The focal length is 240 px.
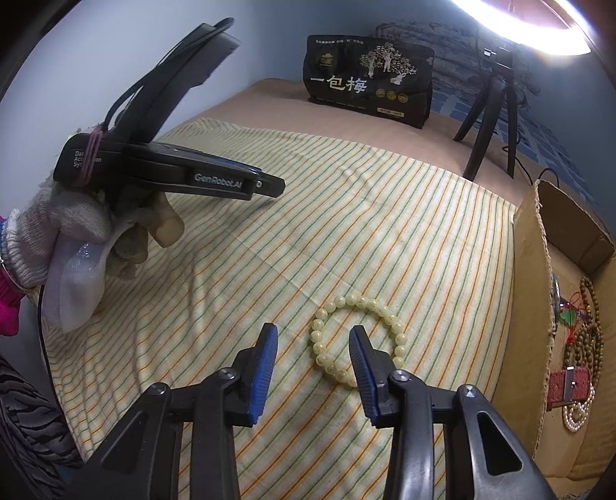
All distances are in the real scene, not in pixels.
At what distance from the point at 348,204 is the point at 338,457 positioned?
0.19 metres

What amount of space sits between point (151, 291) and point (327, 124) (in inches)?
12.27

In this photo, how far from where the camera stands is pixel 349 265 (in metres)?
0.16

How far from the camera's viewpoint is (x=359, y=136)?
0.28 meters

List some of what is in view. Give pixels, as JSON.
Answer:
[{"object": "cardboard box", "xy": [539, 307]}, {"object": "cream bead bracelet", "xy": [390, 319]}]

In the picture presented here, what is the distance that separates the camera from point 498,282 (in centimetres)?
14.3

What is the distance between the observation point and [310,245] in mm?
176

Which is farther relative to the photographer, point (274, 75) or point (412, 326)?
point (274, 75)

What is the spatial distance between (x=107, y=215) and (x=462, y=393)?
176mm

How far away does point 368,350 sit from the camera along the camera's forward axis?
3.61 inches

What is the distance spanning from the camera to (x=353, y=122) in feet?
1.02

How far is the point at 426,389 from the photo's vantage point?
0.214ft

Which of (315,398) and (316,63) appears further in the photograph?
(316,63)

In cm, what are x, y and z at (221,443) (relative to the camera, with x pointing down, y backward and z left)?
(4.6, -4.5, 2.3)

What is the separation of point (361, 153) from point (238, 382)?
0.26m

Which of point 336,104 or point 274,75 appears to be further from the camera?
point 274,75

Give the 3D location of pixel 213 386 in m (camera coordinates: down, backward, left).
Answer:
(0.041, -0.068, 0.032)

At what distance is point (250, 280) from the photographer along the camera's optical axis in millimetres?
161
